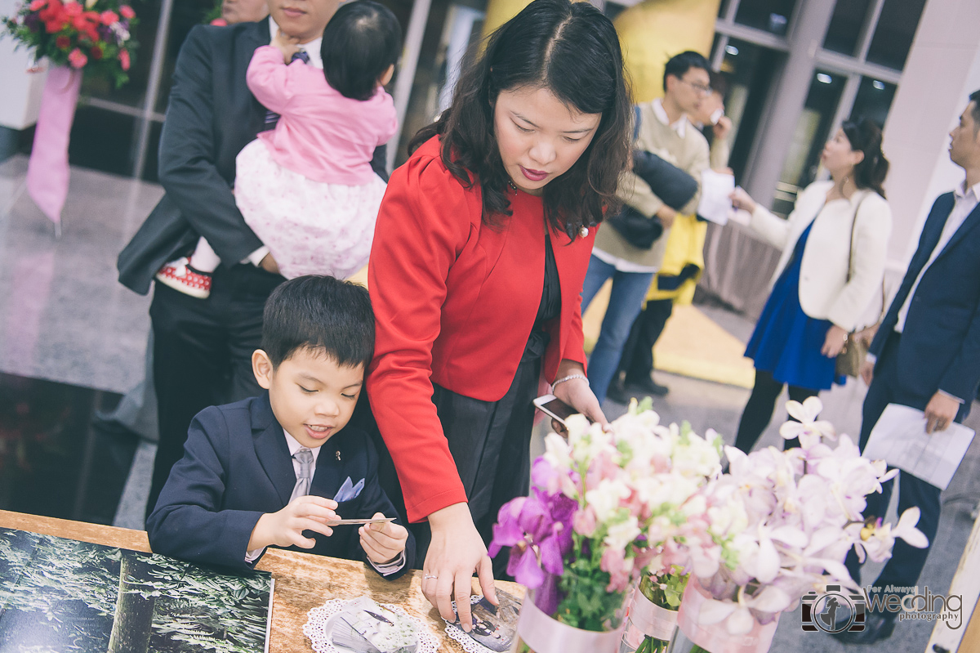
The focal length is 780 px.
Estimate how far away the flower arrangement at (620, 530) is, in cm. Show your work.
Opposite edges: (686, 423), (557, 619)
Real size ≈ 24.1 cm
Apparent size = sqrt((686 - 557)^2 + (619 - 423)^2) = 235 px
Depth = focal length * real size / apparent size = 780 * 24.1 / 235 = 80.0 cm
